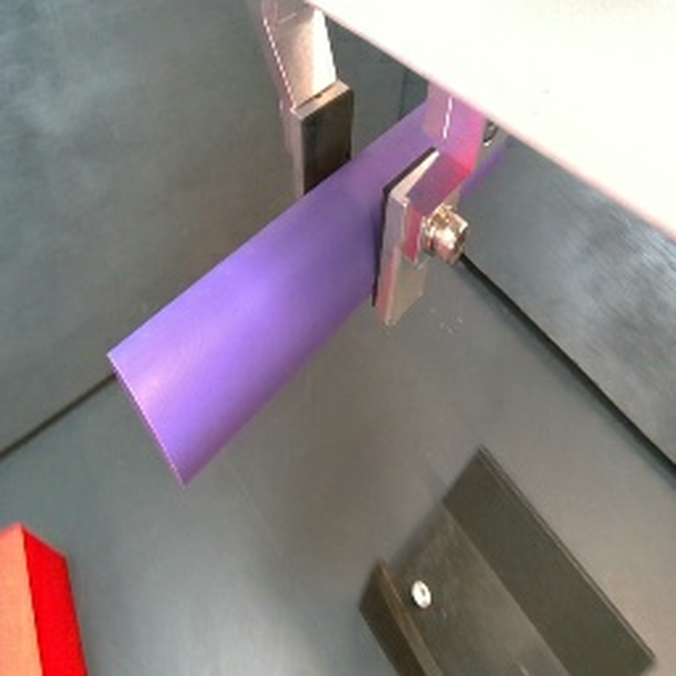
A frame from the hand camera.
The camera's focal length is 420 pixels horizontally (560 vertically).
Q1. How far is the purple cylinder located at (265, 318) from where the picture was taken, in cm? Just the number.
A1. 11.8

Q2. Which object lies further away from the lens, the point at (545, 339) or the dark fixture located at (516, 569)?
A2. point at (545, 339)

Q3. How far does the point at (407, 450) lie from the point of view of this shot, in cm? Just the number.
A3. 30.6

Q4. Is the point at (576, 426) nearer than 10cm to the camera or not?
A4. No

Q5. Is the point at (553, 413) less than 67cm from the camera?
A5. Yes

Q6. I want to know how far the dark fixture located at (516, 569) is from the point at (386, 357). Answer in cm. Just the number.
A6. 14.6

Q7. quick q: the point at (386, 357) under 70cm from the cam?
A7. Yes

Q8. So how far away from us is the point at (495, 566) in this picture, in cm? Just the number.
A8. 26.3

